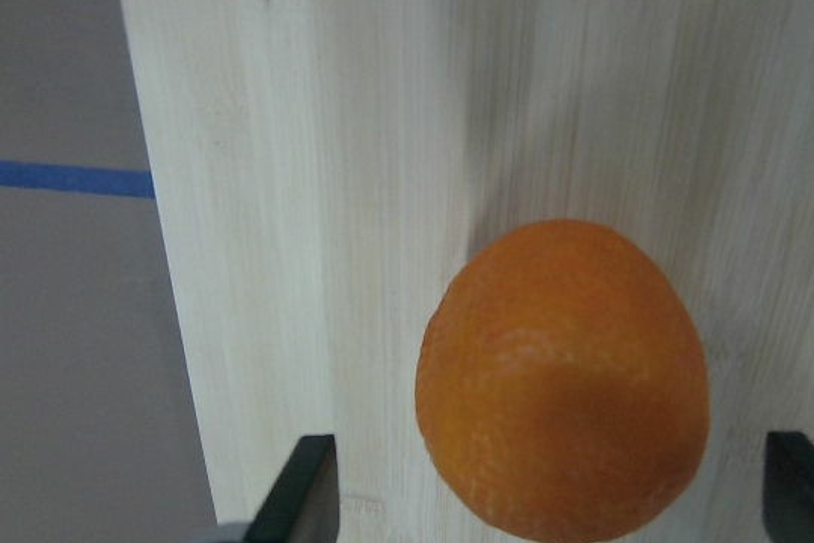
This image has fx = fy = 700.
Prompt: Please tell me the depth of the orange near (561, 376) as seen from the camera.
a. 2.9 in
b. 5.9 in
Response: b.

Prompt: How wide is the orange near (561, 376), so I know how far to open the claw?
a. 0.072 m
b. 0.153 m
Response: a.

